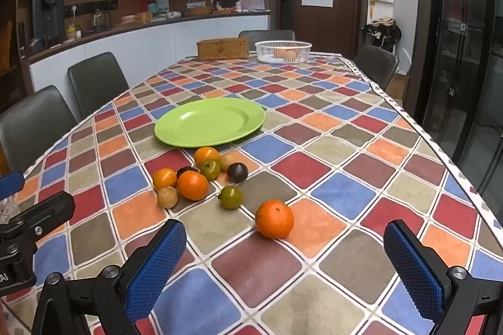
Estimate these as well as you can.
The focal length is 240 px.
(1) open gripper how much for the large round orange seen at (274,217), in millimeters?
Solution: 39 mm.
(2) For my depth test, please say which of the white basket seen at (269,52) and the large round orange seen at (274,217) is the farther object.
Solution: The white basket.
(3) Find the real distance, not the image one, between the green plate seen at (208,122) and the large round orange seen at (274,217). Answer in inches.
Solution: 12.0 in.
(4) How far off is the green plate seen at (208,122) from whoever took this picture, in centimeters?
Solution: 47.2 cm.
